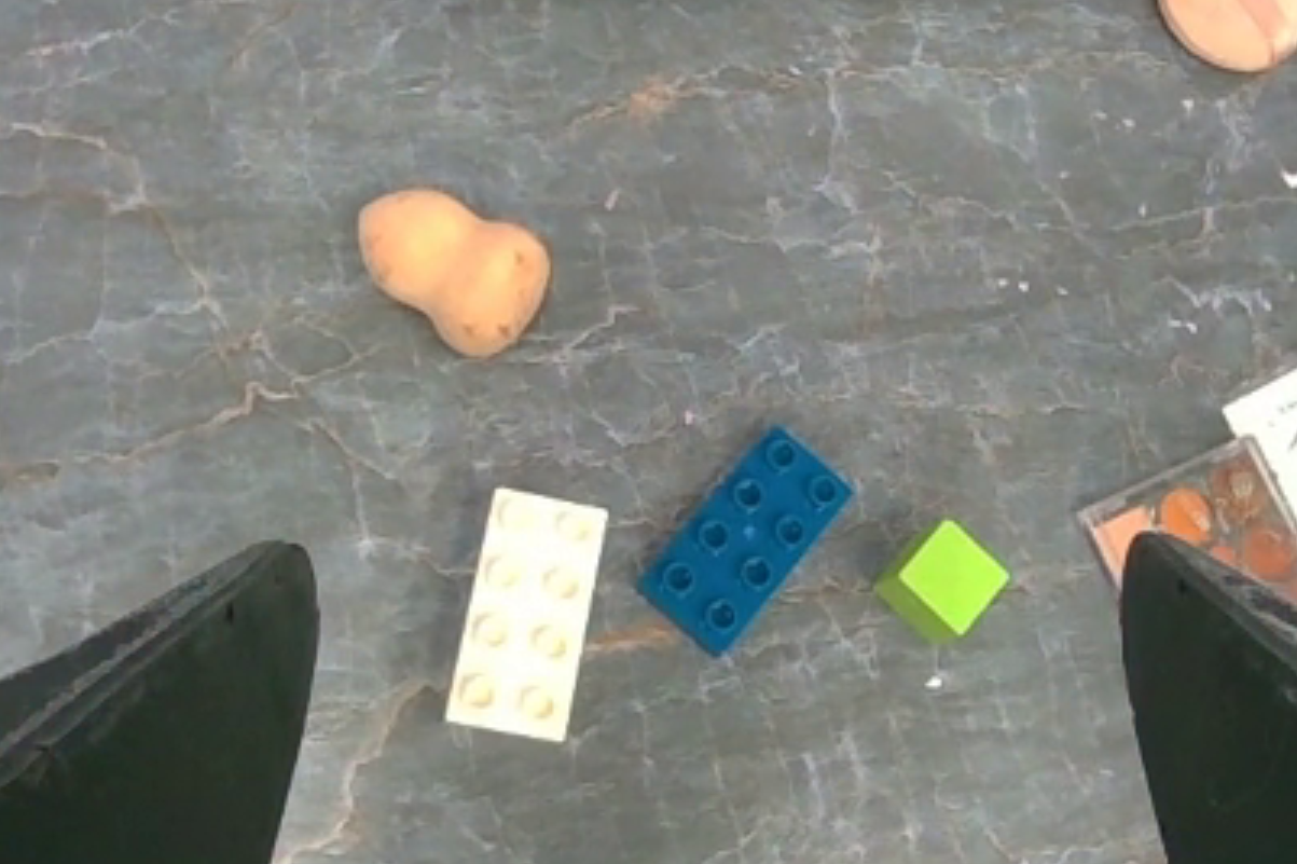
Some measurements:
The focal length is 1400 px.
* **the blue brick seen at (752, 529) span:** 6.3 centimetres
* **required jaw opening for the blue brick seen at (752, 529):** 3.1 centimetres
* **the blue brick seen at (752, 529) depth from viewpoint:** 40.3 centimetres
